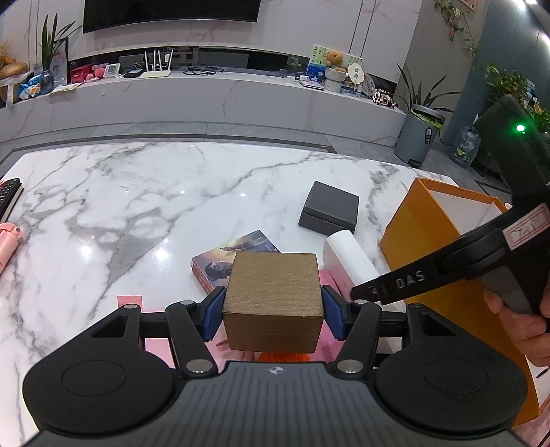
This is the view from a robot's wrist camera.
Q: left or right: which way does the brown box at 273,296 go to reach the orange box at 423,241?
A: Right
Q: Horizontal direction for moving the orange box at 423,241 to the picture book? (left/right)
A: Left
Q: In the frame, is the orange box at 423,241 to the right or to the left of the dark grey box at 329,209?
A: Right
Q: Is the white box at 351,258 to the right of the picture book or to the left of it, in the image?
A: Right
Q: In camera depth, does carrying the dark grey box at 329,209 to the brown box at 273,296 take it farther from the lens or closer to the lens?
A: Closer
